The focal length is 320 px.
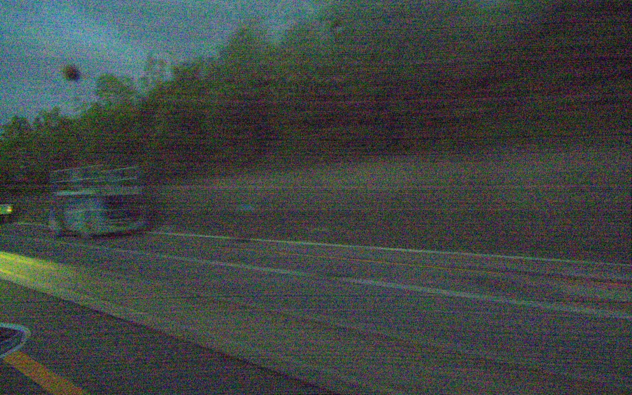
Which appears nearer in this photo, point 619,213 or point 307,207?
point 619,213

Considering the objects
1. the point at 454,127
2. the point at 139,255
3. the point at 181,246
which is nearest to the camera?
the point at 139,255

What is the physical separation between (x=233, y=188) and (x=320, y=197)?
14.2 feet

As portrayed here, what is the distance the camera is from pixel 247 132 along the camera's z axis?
1758cm

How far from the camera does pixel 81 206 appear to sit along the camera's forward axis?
15738 millimetres

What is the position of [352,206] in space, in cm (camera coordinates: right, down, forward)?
(119, 9, 1070)

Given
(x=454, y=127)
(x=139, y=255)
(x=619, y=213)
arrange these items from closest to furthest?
(x=619, y=213)
(x=139, y=255)
(x=454, y=127)

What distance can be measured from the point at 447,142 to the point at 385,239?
194 inches

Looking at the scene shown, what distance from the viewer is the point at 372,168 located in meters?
10.3

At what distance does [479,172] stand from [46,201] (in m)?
29.0

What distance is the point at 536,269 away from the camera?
703 centimetres

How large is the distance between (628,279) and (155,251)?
1190 centimetres

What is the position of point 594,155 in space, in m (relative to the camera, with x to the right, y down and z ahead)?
(6.41, -1.07, 7.44)

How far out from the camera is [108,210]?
14808 millimetres

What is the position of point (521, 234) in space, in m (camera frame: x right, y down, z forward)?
(5.14, 0.74, 8.09)

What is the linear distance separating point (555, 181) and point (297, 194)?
767 centimetres

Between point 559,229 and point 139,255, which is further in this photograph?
point 139,255

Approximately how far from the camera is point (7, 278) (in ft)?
21.3

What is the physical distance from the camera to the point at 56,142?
3132 cm

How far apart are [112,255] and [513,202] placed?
1129 centimetres

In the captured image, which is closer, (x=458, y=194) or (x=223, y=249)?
(x=458, y=194)

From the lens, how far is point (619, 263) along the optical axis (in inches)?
276

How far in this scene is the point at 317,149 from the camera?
13.9 metres
